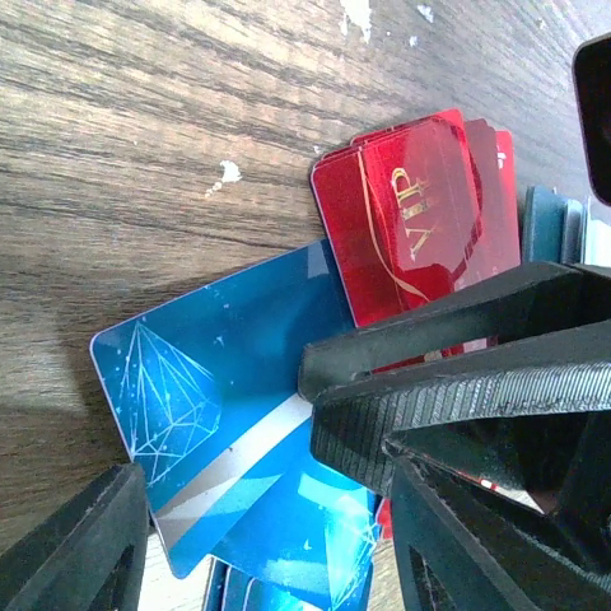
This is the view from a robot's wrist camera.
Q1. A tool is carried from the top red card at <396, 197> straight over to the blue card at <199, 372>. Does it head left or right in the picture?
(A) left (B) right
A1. A

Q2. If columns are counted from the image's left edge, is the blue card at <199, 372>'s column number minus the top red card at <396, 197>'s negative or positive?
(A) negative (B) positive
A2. A

